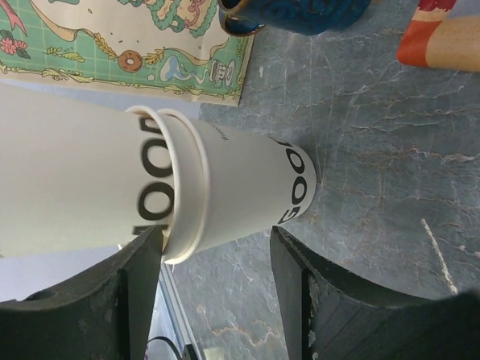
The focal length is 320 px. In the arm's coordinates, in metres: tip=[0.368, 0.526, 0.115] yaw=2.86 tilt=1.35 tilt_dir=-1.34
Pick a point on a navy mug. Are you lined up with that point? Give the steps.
Navy mug: pixel (244, 14)
Where the gripper would land if lowered straight down: (363, 233)
Offset right in the picture ≈ -0.001 m
Offset up in the picture ≈ 0.123 m
Picture right, in the arm's axes = (cos(yaw), sin(yaw)) = (cos(2.86), sin(2.86)) = (-0.961, 0.278)
Picture up, in the arm's axes = (-sin(yaw), cos(yaw)) = (-0.278, -0.961)
Move = offset right · picture right + offset up · picture up = -0.001 · (-0.961, 0.278) + 0.123 · (-0.278, -0.961) = (-0.033, -0.118) m
New position = tip + move = (0.368, 0.526) + (-0.033, -0.118) = (0.335, 0.408) m
Length of the move = √((-0.033)² + (-0.118)²) = 0.123 m
Lined up (within 0.02 m)? 0.123 ≥ 0.02, so no
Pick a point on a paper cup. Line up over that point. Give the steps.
Paper cup: pixel (65, 174)
Where the gripper would land if lowered straight down: (363, 233)
Offset right in the picture ≈ 0.001 m
Offset up in the picture ≈ 0.023 m
Picture right, in the arm's axes = (cos(yaw), sin(yaw)) = (cos(2.86), sin(2.86)) = (-0.961, 0.278)
Picture up, in the arm's axes = (-sin(yaw), cos(yaw)) = (-0.278, -0.961)
Move = offset right · picture right + offset up · picture up = 0.001 · (-0.961, 0.278) + 0.023 · (-0.278, -0.961) = (-0.007, -0.022) m
New position = tip + move = (0.368, 0.526) + (-0.007, -0.022) = (0.361, 0.504) m
Length of the move = √((-0.007)² + (-0.022)²) = 0.023 m
Lined up before moving (within 0.02 m)? 0.023 ≥ 0.02, so no
